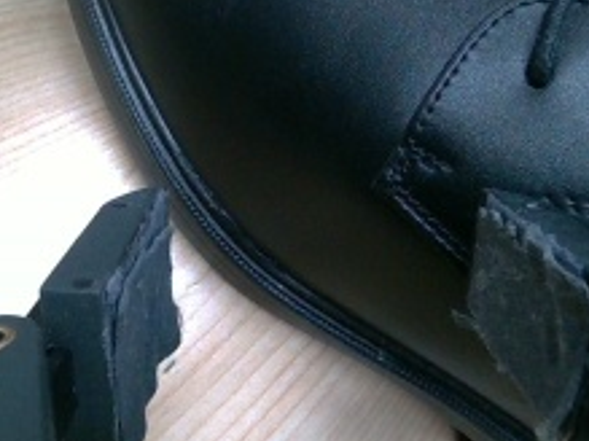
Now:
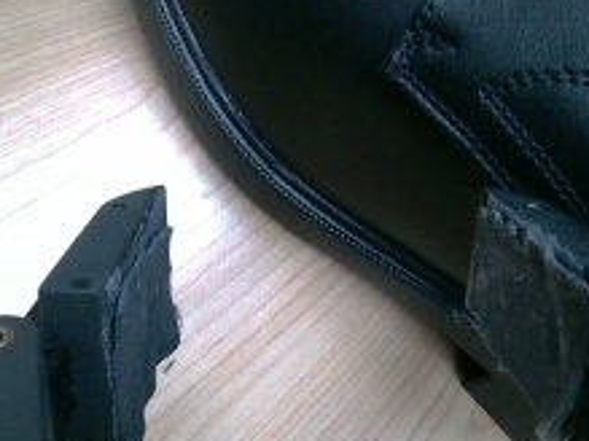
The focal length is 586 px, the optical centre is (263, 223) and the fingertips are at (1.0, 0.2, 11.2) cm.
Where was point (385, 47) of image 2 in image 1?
[377, 161]
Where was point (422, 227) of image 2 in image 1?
[416, 333]
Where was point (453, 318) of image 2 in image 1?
[449, 408]
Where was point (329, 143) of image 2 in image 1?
[317, 246]
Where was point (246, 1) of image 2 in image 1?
[222, 100]
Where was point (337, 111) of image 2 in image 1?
[326, 218]
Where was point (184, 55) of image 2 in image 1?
[158, 148]
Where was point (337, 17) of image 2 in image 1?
[323, 125]
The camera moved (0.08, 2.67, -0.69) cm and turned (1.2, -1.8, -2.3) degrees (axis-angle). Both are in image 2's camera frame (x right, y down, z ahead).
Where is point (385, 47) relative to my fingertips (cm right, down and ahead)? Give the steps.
Match in image 1: (377, 161)
Lens distortion: small
Corrected for the turn = (377, 161) rotated by (-1.2, 1.8, 2.3) degrees = (398, 178)
Disparity in y = 178 − 47 = 131 px
Pixels from centre = 178 − 223 = -45 px
Depth = (focal length × move down − pixels from centre × move ahead) ÷ disparity = (586 × 2.67 − (-45) × (-0.69)) ÷ 131 = (1564.62 − 31.05) ÷ 131 = 1533.57 ÷ 131 = 11.7 cm
Right of the camera = (x − centre x) × depth ÷ focal length = (385 − 263) × 11.7 ÷ 586 = 2.4 cm
Down from the camera = (y − centre y) × depth ÷ focal length = (47 − 223) × 11.7 ÷ 586 = -3.5 cm
Offset = (right, down, depth) − fingertips = (2.4, -3.5, 11.7) − (1.0, 0.2, 11.2) = (1.4, -3.7, 0.5) cm
Between the fingers? no
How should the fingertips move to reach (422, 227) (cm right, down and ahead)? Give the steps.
Match in image 1: (416, 333)
Lens distortion: small
Corrected for the turn = (416, 333) rotated by (-1.2, 1.8, 2.3) degrees = (432, 353)
Disparity in y = 353 − 227 = 126 px
Pixels from centre = 353 − 223 = 130 px
Depth = (focal length × move down − pixels from centre × move ahead) ÷ disparity = (586 × 2.67 − 130 × (-0.69)) ÷ 126 = (1564.62 − (-89.7)) ÷ 126 = 1654.32 ÷ 126 = 13.1 cm
Right of the camera = (x − centre x) × depth ÷ focal length = (422 − 263) × 13.1 ÷ 586 = 3.6 cm
Down from the camera = (y − centre y) × depth ÷ focal length = (227 − 223) × 13.1 ÷ 586 = 0.1 cm
Offset = (right, down, depth) − fingertips = (3.6, 0.1, 13.1) − (1.0, 0.2, 11.2) = (2.6, -0.1, 1.9) cm
Between the fingers? no
